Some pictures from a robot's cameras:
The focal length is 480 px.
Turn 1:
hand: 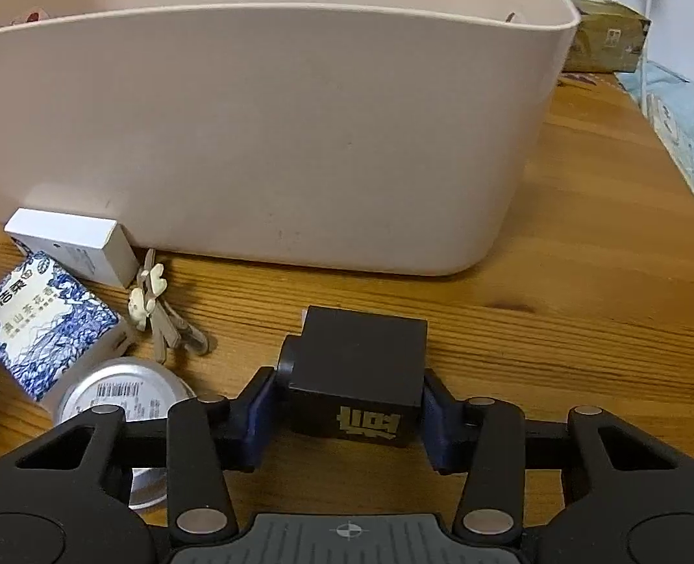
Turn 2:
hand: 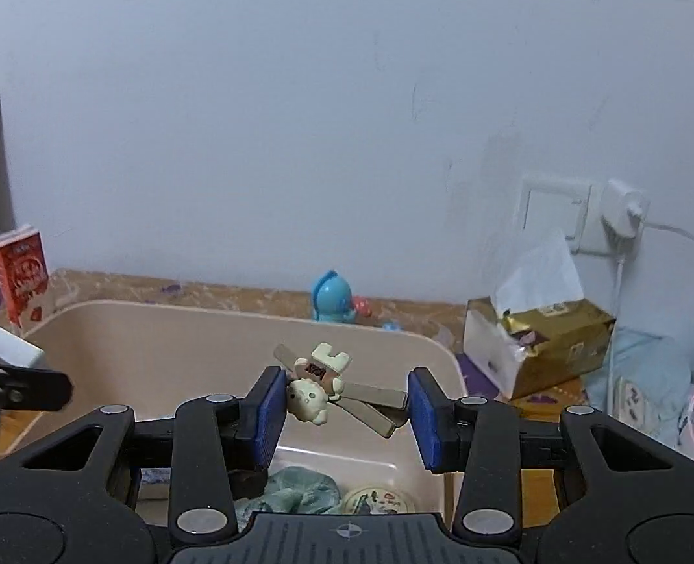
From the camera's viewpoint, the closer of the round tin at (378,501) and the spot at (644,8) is the round tin at (378,501).
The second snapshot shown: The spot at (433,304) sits 0.61 m from the camera.
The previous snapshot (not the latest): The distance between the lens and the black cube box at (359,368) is 0.13 m.
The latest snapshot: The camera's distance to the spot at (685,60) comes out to 0.44 m.
